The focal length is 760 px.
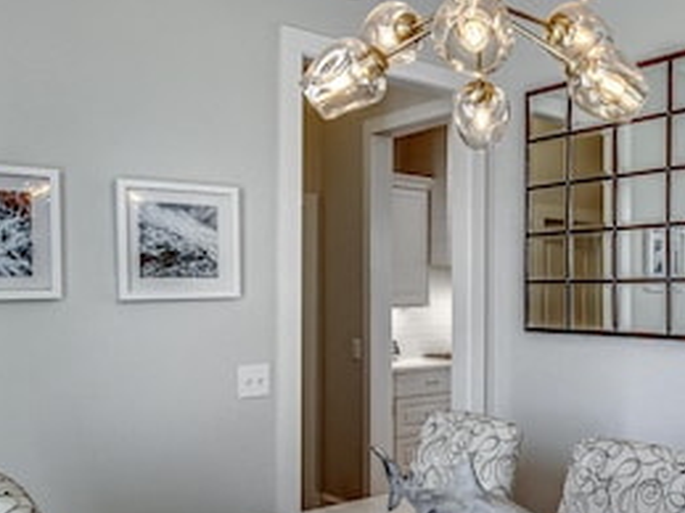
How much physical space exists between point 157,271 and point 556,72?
5.53 ft

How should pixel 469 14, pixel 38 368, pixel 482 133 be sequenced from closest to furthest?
pixel 469 14
pixel 482 133
pixel 38 368

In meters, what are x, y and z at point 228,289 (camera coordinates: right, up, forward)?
(-0.36, -0.12, 2.79)

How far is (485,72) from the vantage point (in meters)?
1.44

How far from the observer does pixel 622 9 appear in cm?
281

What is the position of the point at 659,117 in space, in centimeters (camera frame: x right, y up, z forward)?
(115, 51, 262)

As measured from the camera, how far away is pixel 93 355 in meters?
2.57

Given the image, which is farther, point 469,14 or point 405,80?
point 405,80

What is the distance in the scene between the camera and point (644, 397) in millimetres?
2603

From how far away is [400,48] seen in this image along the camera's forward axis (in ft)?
5.18

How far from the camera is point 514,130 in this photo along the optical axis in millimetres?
3249

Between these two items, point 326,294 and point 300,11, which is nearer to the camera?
point 300,11

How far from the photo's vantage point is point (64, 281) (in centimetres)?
254

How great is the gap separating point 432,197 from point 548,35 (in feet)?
11.8

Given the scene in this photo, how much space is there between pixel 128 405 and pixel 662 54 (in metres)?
2.18

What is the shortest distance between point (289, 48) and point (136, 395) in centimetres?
131

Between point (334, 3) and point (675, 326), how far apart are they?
5.77 feet

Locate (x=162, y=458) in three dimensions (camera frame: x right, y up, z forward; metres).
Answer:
(-0.55, -0.67, 2.66)

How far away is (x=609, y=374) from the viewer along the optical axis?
275cm

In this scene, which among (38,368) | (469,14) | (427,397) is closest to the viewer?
(469,14)

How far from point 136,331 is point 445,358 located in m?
2.91

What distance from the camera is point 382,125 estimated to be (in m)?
4.17

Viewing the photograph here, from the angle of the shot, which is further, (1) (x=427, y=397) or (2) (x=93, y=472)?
(1) (x=427, y=397)
